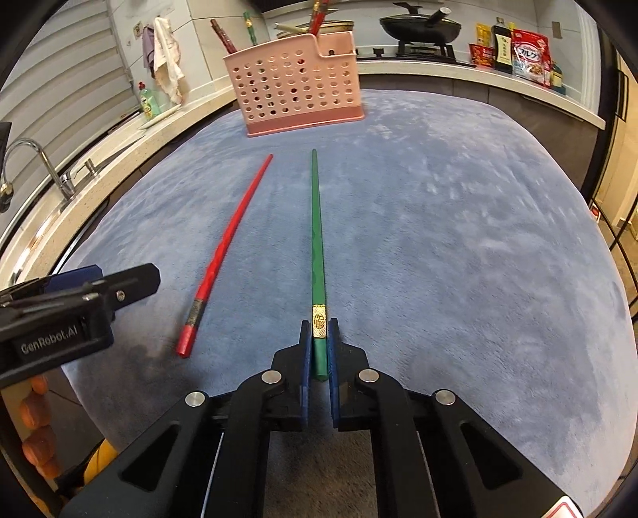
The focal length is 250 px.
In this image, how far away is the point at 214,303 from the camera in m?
0.152

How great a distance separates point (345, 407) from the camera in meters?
0.065

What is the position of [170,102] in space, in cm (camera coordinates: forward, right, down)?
(74.5, -65.3, -72.1)

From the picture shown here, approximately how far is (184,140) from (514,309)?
27.72 inches

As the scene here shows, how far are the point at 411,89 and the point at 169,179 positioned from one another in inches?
27.49

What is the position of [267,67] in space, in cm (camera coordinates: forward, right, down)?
(25.3, -7.3, -27.6)

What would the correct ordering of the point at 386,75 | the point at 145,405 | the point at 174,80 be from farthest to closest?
the point at 174,80
the point at 386,75
the point at 145,405

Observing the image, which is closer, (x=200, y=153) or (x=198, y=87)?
(x=200, y=153)

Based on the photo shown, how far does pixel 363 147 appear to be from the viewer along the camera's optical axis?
0.827 ft

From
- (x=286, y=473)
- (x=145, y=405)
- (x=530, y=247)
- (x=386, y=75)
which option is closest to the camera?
(x=286, y=473)

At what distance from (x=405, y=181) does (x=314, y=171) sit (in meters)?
0.087

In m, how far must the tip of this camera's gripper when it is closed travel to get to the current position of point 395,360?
0.041

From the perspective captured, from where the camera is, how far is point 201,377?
12.1cm

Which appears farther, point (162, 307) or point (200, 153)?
point (200, 153)

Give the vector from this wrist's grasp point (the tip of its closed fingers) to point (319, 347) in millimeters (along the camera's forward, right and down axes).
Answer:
(-11, -2, 3)

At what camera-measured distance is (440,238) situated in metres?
0.153

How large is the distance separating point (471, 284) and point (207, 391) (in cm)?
16.5

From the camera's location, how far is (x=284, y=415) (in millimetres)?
62

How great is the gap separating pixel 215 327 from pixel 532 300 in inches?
7.84

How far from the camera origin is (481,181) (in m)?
0.185

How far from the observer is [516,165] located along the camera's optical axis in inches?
7.76

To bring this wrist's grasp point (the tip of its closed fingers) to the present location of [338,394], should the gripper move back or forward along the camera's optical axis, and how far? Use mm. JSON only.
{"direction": "back", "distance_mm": 59}

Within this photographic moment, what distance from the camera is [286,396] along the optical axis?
70 mm

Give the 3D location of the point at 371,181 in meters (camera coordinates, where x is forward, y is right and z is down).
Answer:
(0.206, 0.045, -0.077)

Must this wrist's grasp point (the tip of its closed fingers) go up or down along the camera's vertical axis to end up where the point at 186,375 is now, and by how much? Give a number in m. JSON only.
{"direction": "down", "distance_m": 0.028}

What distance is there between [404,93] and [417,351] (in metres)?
0.530

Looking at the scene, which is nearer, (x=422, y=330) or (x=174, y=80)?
(x=422, y=330)
